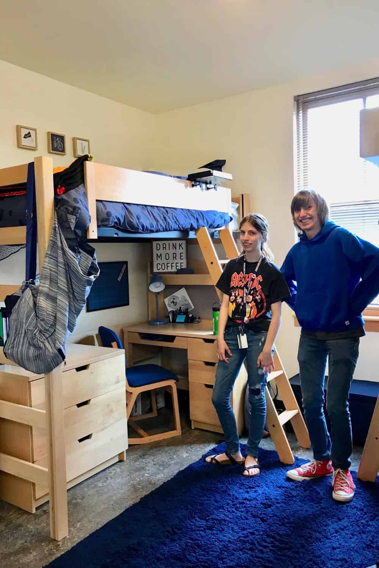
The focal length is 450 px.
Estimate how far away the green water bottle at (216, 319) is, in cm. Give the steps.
Edge pixels: (217, 302), (213, 335)
Actual span ≈ 22.9 cm
Apparent span = √((217 - 213)² + (335 - 302)²) = 33 px
Depth = focal length · actual span / apparent span = 450 · 22.9 / 33 = 312.3 cm
